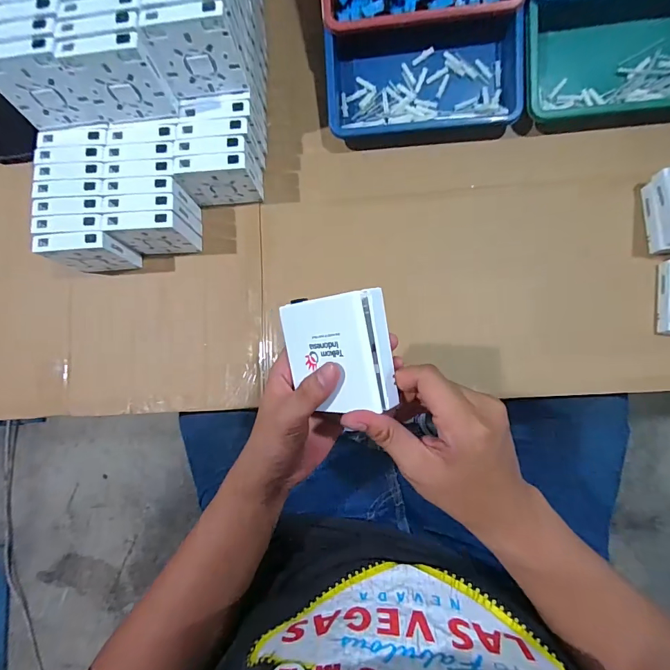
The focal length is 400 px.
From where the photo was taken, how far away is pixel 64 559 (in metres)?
1.174

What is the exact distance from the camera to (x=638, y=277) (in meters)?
0.484

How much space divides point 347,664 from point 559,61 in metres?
0.680

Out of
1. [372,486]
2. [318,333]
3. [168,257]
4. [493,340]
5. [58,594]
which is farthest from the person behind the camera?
[58,594]

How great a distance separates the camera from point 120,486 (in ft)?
4.115

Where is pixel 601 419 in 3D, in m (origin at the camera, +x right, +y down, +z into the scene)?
(0.319, 0.101, 0.475)

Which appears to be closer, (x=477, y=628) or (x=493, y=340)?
(x=477, y=628)

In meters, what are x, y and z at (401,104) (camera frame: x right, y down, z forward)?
(0.088, -0.302, 0.520)

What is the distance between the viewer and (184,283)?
1.770ft

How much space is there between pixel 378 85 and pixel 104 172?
362 mm

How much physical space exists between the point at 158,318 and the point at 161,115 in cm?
25.0

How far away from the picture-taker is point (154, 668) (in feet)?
1.030

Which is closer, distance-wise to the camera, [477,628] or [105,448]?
[477,628]

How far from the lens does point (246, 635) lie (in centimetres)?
32.8

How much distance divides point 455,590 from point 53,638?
146.6cm

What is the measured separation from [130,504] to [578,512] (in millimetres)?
1267

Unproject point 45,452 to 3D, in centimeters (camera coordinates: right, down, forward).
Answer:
(-93.3, 37.8, 127.7)

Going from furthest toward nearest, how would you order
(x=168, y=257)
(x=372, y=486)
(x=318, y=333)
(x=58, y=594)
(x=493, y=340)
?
1. (x=58, y=594)
2. (x=168, y=257)
3. (x=493, y=340)
4. (x=372, y=486)
5. (x=318, y=333)

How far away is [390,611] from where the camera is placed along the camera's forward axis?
1.000 ft

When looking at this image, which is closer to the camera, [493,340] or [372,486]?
[372,486]

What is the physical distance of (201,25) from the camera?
0.394m

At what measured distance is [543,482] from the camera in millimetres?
460

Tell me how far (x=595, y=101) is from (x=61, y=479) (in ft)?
5.280
